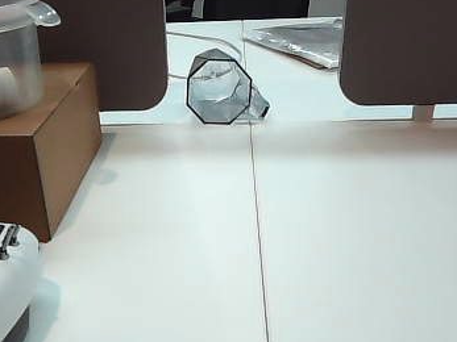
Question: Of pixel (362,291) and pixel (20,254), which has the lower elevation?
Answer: It's pixel (362,291).

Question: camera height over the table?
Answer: It's 241 mm up.

